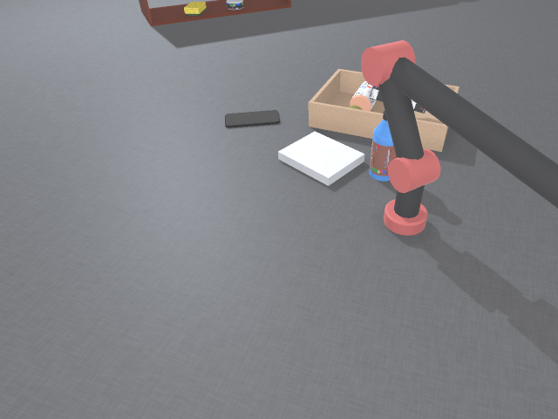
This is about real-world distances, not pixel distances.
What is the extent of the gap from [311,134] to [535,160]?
1.994 feet

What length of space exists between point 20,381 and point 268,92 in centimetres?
103.5

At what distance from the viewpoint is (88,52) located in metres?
1.732

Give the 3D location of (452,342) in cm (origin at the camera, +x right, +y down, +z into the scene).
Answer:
(27.8, 21.3, 64.1)

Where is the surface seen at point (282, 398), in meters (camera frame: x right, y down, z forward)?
(0.007, 0.272, 0.595)

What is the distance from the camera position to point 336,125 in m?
1.151

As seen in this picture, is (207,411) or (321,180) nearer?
(207,411)

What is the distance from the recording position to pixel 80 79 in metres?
1.521

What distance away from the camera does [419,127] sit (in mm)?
1046

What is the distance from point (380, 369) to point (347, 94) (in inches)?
37.57

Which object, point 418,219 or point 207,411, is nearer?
point 207,411

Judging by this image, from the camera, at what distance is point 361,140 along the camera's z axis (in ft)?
3.690

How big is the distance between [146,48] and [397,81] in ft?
4.430

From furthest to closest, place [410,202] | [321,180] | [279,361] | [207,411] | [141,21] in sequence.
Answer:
1. [141,21]
2. [321,180]
3. [410,202]
4. [279,361]
5. [207,411]

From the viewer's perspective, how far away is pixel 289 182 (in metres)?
0.991

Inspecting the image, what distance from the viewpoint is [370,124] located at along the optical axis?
110.3 centimetres

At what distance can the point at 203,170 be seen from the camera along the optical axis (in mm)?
1049
